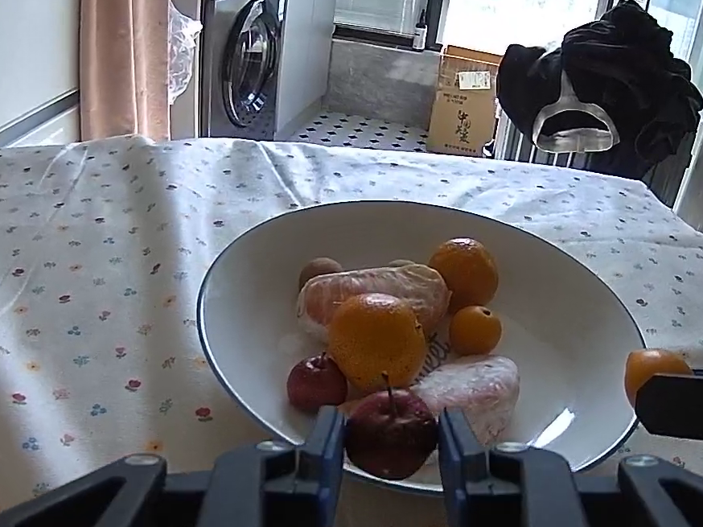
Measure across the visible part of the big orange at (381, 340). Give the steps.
Actual size: about 4.0 cm
Edges: (327, 349), (423, 334)
Size in pixels = sqrt((423 - 327)^2 + (349 - 334)^2) = 97 px
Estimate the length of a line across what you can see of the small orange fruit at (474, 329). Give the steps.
Actual size: about 2.5 cm
Edges: (450, 329), (502, 329)
Size in pixels = 502 - 450 = 52 px
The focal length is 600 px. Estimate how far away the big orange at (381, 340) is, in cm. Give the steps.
Depth = focal length * actual size / size in pixels = 600 * 4.0 / 97 = 24.7 cm
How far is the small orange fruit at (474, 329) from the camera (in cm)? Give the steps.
Depth = focal length * actual size / size in pixels = 600 * 2.5 / 52 = 28.8 cm
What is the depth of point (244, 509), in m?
0.078
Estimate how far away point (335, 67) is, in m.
2.759
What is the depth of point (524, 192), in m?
0.493
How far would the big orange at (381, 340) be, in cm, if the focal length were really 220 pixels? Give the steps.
Depth = focal length * actual size / size in pixels = 220 * 4.0 / 97 = 9.1 cm
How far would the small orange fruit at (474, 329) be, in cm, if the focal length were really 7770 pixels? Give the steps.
Depth = focal length * actual size / size in pixels = 7770 * 2.5 / 52 = 373.6 cm
